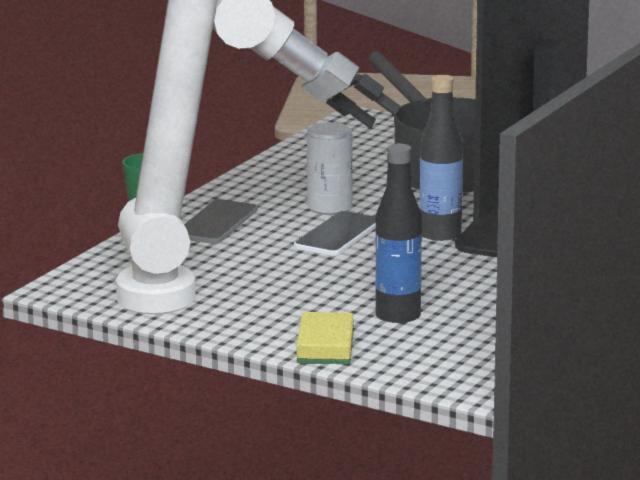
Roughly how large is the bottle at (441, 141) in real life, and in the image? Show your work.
Real size ≈ 23.7 cm
Opposite edges: (441, 75), (441, 240)
Apparent size = 240 − 75 = 165 px
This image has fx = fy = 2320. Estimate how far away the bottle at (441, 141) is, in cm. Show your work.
Depth = focal length × real size ÷ apparent size = 2320 × 23.7 ÷ 165 = 333.2 cm
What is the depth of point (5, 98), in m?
6.606
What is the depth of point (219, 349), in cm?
294.3
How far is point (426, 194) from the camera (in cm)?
326.4
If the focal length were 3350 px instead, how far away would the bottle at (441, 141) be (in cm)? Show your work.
Depth = focal length × real size ÷ apparent size = 3350 × 23.7 ÷ 165 = 481.2 cm
